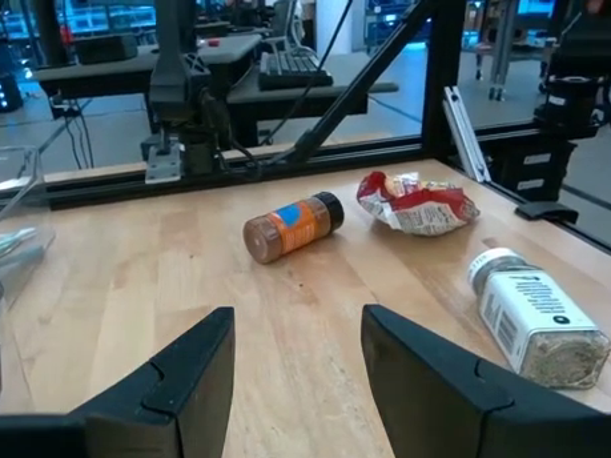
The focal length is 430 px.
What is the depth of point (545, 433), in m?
0.05
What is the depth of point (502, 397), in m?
0.06
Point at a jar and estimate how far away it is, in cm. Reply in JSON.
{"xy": [537, 320], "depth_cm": 26.7}
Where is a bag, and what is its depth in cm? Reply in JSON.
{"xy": [419, 201], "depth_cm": 39.4}
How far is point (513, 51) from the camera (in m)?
4.38
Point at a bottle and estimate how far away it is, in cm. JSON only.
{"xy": [290, 228], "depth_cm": 41.9}
